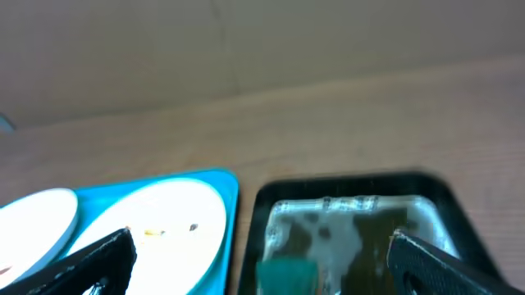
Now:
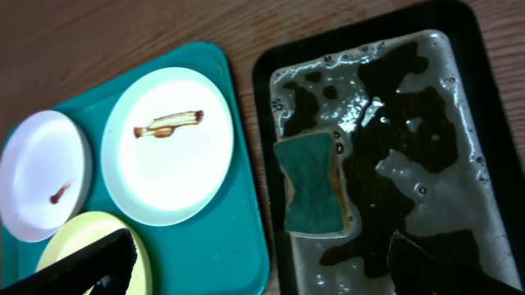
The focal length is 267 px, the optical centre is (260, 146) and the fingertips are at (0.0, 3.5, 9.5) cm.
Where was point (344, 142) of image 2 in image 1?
[333, 282]
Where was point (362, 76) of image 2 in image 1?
[357, 224]
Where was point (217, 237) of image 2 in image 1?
out of view
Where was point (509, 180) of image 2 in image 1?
out of view
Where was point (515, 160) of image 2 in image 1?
out of view
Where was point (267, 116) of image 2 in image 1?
[259, 242]
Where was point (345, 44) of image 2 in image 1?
[343, 193]
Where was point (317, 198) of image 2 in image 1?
out of view
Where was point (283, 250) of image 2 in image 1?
out of view
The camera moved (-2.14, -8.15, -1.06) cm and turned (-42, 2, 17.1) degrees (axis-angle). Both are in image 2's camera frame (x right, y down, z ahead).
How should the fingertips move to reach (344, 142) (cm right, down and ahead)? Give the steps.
Match in image 1: (333, 282)
Lens distortion: small
Corrected for the turn = (333, 282) rotated by (42, -2, -17.1) degrees = (325, 52)
Disparity in y = 52 - 142 = -90 px
Pixels from centre = 52 - 146 = -94 px
Depth = (focal length × move down - pixels from centre × move ahead) / disparity = (267 × (-8.15) - (-94) × (-1.06)) / (-90) = (-2176.05 - 99.64) / (-90) = -2275.69 / (-90) = 25.3 cm
Right of the camera = (x - centre x) × depth / focal length = (344 - 260) × 25.3 / 267 = 8.0 cm
Down from the camera = (y - centre y) × depth / focal length = (142 - 146) × 25.3 / 267 = -0.4 cm
From the fingertips = (right, down, depth) - fingertips = (8.0, -0.4, 25.3) - (0.0, 3.5, 9.5) = (8.0, -3.9, 15.8) cm
Would the fingertips close on that exact spot? no
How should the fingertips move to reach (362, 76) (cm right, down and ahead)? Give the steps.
Match in image 1: (357, 224)
Lens distortion: small
Corrected for the turn = (357, 224) rotated by (42, -2, -17.1) degrees = (344, -15)
Disparity in y = -15 - 76 = -91 px
Pixels from centre = -15 - 146 = -161 px
Depth = (focal length × move down - pixels from centre × move ahead) / disparity = (267 × (-8.15) - (-161) × (-1.06)) / (-91) = (-2176.05 - 170.66) / (-91) = -2346.71 / (-91) = 25.8 cm
Right of the camera = (x - centre x) × depth / focal length = (362 - 260) × 25.8 / 267 = 9.9 cm
Down from the camera = (y - centre y) × depth / focal length = (76 - 146) × 25.8 / 267 = -6.8 cm
From the fingertips = (right, down, depth) - fingertips = (9.9, -6.8, 25.8) - (0.0, 3.5, 9.5) = (9.9, -10.3, 16.3) cm
Would the fingertips close on that exact spot? no
